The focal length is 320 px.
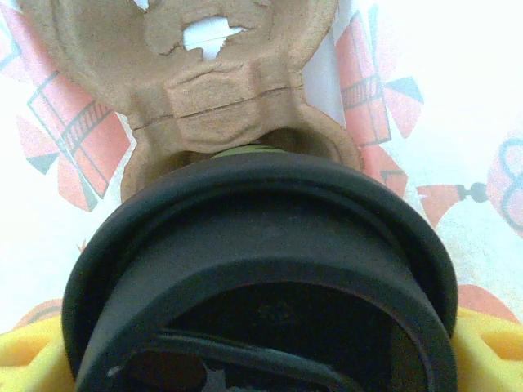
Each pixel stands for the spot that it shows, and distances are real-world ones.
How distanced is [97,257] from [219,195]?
2.7 centimetres

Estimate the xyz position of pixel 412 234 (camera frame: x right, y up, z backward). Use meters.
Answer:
(0.031, -0.007, -0.064)

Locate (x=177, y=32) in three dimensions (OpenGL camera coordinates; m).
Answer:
(-0.037, 0.076, -0.147)

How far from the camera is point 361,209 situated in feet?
0.21

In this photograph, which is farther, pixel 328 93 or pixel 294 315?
pixel 328 93

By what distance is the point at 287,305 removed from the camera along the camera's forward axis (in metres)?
0.06

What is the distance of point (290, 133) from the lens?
0.14 metres

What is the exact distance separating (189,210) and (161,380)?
0.04 metres

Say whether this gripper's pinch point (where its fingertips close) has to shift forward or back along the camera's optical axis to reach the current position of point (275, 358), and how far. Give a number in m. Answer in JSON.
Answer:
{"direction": "back", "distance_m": 0.035}

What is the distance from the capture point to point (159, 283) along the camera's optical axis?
5.1 centimetres

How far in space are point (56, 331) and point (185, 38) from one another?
12.9cm

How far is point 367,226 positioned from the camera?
64mm

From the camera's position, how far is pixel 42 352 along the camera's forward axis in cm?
6.3

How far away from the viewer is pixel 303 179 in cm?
5.9

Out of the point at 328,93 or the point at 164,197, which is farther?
the point at 328,93

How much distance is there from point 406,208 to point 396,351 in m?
0.03

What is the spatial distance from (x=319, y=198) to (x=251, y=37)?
0.365ft

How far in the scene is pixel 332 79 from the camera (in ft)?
0.52

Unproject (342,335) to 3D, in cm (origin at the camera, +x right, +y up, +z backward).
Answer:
(1.7, -2.7, -6.3)

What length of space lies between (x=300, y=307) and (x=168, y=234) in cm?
2.9

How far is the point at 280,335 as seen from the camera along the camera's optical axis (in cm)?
6.2

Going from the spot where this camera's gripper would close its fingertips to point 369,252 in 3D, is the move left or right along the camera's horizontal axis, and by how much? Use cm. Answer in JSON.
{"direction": "right", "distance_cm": 1.8}

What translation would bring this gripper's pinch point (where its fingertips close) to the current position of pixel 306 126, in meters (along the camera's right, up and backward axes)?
(0.018, 0.063, -0.034)

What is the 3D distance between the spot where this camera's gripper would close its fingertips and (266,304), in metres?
0.04

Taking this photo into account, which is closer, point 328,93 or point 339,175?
point 339,175
